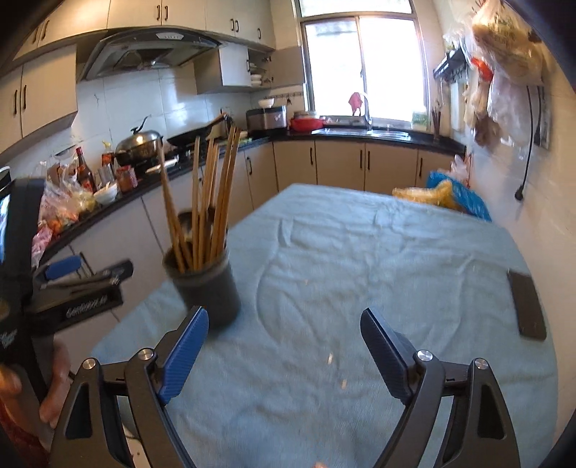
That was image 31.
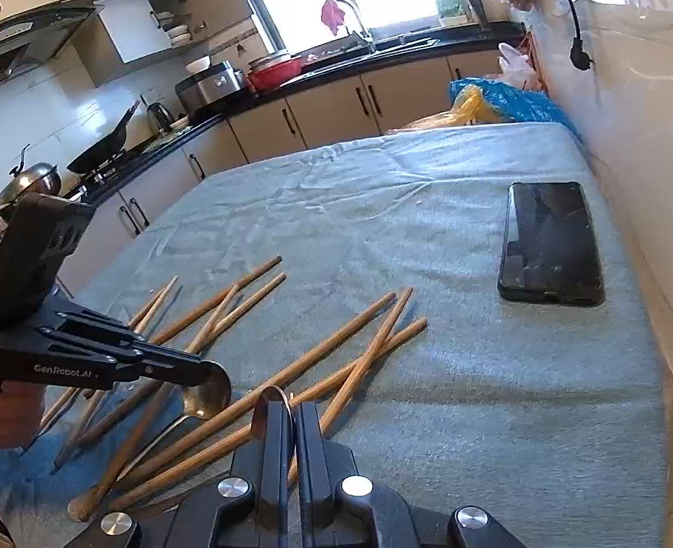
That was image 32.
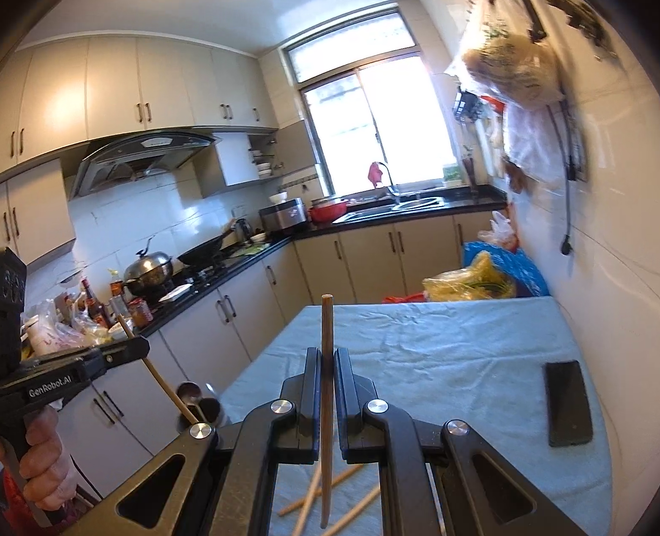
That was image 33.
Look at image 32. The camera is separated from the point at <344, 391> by 20.0 centimeters.
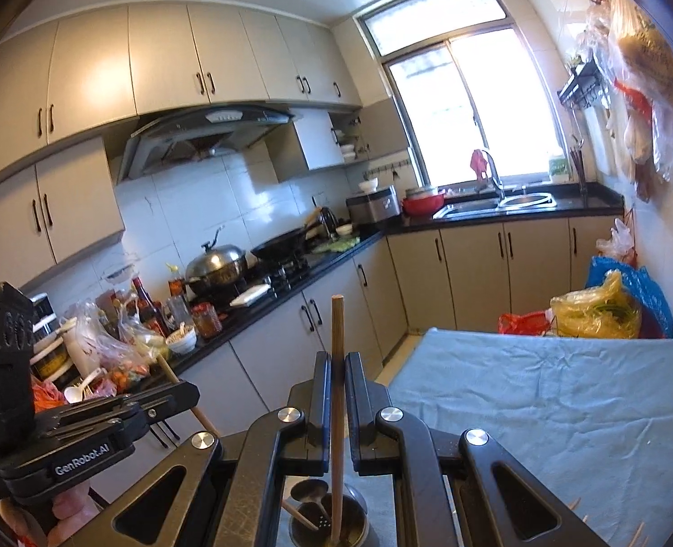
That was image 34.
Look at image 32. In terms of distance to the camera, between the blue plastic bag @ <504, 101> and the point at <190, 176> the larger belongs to the point at <190, 176>.
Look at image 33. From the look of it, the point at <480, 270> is 81.3 centimeters from the camera.
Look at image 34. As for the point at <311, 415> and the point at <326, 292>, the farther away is the point at <326, 292>.
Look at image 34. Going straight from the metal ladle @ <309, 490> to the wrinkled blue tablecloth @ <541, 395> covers 38.7 centimeters.
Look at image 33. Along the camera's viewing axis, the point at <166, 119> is 107.8 centimeters out.
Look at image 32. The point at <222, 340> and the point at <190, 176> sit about 140.2 centimeters from each other.
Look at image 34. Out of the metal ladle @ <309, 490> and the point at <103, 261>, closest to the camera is the metal ladle @ <309, 490>.
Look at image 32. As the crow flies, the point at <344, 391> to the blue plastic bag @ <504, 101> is 85.2 centimeters.
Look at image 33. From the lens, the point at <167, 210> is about 146.7 centimeters away.
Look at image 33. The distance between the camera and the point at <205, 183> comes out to 168.1 centimeters.
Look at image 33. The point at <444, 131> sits 166.4 centimeters from the camera.
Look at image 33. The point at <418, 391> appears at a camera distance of 36.9 centimeters.
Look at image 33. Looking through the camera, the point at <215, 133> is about 150.2 centimeters away.
